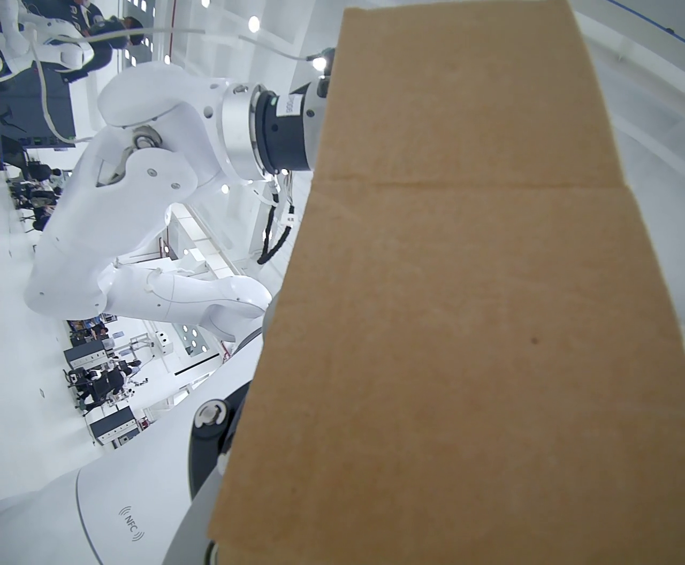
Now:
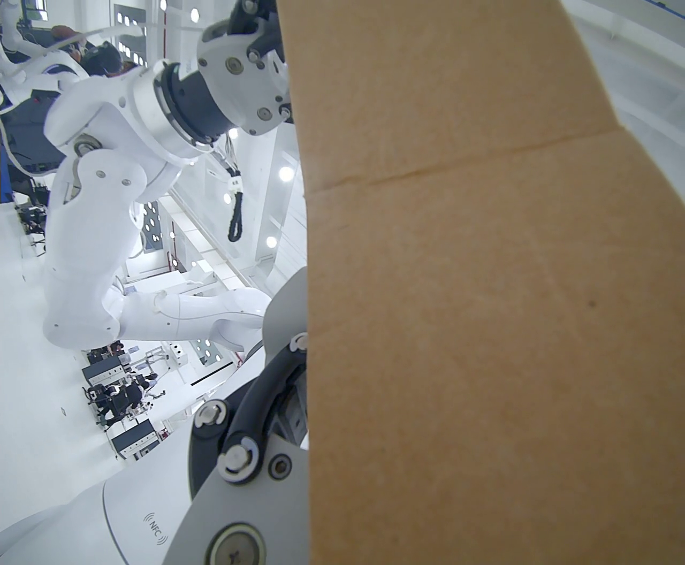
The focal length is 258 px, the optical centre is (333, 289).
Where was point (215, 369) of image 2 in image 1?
[200, 360]
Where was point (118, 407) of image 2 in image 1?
[98, 392]
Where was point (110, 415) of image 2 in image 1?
[90, 400]
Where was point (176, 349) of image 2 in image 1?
[162, 337]
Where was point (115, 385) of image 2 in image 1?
[97, 370]
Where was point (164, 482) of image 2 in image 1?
[143, 475]
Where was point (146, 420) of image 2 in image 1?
[127, 407]
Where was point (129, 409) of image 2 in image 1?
[110, 394]
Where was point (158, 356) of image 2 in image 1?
[142, 342]
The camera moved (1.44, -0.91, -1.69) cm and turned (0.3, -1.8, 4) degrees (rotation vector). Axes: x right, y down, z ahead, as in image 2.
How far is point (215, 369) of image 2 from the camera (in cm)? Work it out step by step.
Match in image 1: (200, 360)
Lens distortion: small
Without the rotation = (200, 360) rotated by (-0.3, 1.8, -4) degrees = (215, 369)
Disparity in x = 215 - 215 = 0 px, too small to triangulate
Depth by eye: about 592.7 cm
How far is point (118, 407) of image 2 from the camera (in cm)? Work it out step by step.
Match in image 1: (98, 392)
Lens distortion: too large to triangulate
Depth by eye: about 507.8 cm
